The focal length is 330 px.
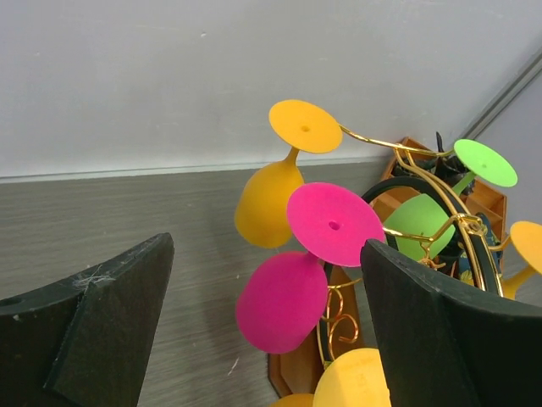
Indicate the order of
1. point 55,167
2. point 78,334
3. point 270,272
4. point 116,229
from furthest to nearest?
1. point 55,167
2. point 116,229
3. point 270,272
4. point 78,334

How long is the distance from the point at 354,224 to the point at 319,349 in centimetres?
25.6

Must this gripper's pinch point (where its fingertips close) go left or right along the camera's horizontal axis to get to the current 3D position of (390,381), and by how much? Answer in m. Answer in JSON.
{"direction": "right", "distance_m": 0.044}

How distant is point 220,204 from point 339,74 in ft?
0.983

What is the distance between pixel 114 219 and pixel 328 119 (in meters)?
0.345

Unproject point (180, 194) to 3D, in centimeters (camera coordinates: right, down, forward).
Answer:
(-15.0, -1.7, 55.2)

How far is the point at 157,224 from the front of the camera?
1.656 feet

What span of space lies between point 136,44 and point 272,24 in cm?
18.2

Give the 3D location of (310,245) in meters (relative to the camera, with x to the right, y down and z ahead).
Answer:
(0.026, 0.027, 0.219)

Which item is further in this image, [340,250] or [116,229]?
[116,229]

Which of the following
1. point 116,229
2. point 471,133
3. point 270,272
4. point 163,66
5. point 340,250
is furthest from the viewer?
point 471,133

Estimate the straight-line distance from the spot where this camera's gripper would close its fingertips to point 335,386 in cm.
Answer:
7.9

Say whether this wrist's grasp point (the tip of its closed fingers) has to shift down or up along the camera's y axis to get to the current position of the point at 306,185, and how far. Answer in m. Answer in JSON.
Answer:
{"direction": "up", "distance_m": 0.032}

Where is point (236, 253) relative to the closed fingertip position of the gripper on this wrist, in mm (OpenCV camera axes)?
(-51, 57, 363)

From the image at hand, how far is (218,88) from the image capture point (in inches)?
19.91

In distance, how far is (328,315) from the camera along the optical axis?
462 mm

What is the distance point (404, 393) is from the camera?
4.02 inches

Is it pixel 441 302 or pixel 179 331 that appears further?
pixel 179 331

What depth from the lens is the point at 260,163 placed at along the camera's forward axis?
66.3cm

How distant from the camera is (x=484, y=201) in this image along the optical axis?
750 mm

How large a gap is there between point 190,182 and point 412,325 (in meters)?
0.515

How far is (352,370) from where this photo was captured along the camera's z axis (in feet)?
0.547

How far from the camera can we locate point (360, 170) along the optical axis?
0.730 m

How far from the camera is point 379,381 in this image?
167 mm

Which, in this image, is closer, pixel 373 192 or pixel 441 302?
pixel 441 302

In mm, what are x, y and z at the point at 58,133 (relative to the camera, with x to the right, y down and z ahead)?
(-305, -102, 471)

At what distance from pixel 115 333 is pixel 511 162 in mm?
917
